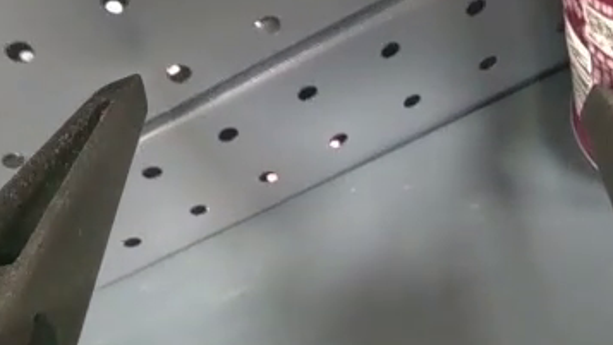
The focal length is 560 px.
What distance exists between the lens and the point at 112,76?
136 millimetres

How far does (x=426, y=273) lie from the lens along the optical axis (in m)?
0.173

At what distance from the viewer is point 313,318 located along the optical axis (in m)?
0.178

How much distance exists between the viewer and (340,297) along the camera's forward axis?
0.584 feet

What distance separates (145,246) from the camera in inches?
7.62

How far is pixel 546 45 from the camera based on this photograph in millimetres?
168
